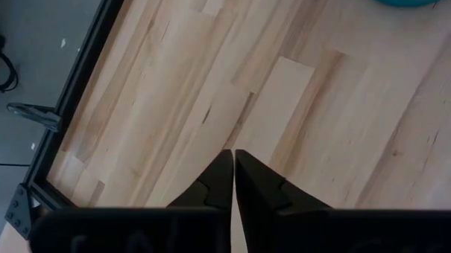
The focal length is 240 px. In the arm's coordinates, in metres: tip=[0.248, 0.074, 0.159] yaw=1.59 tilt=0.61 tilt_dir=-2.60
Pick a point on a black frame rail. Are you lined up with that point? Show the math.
Black frame rail: at (36, 189)
Going straight down, the gripper lands at: (274, 163)
Error right in the picture ≈ -0.357 m
Error up in the picture ≈ -0.040 m
Picture right, in the arm's axes = (cos(yaw), sin(yaw)) = (cos(1.59), sin(1.59)) = (-0.019, 1.000)
Picture up, in the arm's axes = (-sin(yaw), cos(yaw)) = (-1.000, -0.019)
Move = error right × picture right + error up × picture up = -0.357 × (-0.019, 1.000) + (-0.040) × (-1.000, -0.019) = (0.047, -0.356) m
Target = tip + move = (0.248, 0.074) + (0.047, -0.356) = (0.295, -0.282) m
Length of the move = √(0.047² + (-0.356)²) = 0.359 m
Lined up (within 0.02 m)? 0.359 ≥ 0.02, so no
